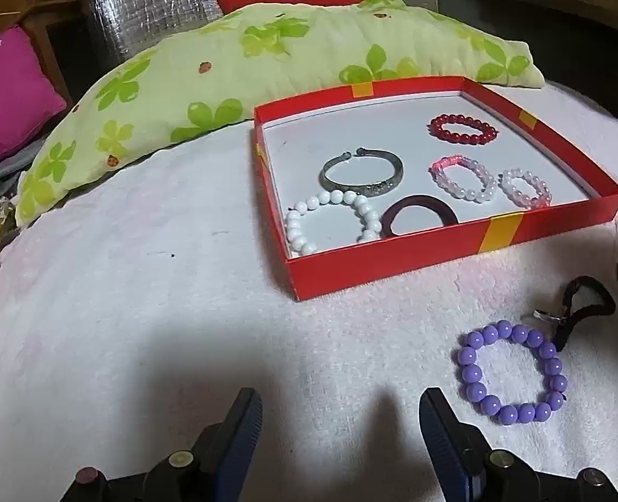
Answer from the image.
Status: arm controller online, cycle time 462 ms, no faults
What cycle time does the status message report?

The reported cycle time is 462 ms.

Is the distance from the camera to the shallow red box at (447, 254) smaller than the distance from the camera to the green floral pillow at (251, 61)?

yes

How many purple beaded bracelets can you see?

There is one purple beaded bracelet.

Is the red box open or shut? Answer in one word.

Open

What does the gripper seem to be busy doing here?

It seems to be sorting bracelets, moving them into or out of a shallow red box.

